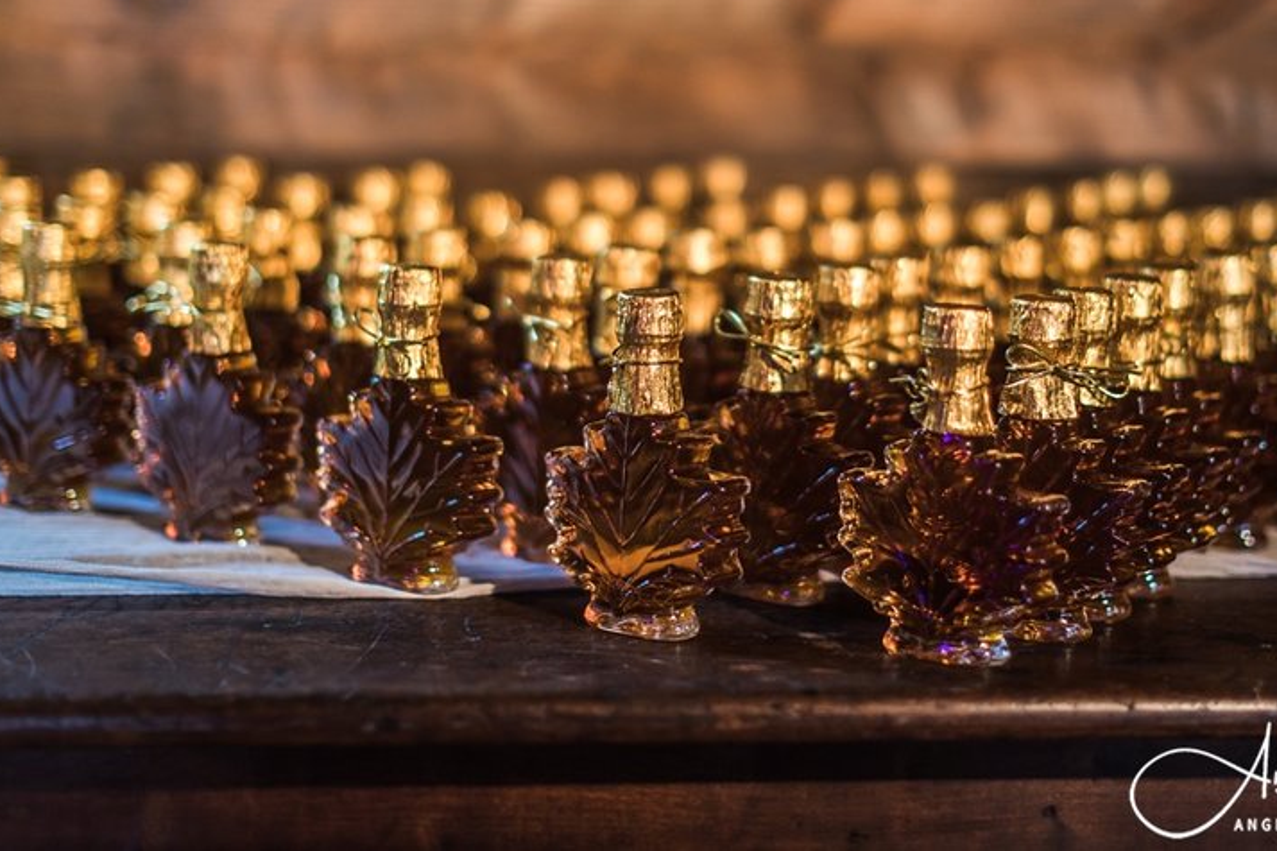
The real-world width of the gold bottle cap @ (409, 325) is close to 2.0 cm.
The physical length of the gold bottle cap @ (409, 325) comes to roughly 3.8 cm.
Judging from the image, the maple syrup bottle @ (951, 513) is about 11.1 cm long.
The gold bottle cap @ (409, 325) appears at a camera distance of 97.6 cm.
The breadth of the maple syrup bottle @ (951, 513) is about 7.0 cm.
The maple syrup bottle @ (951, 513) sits 92.1 cm from the camera.
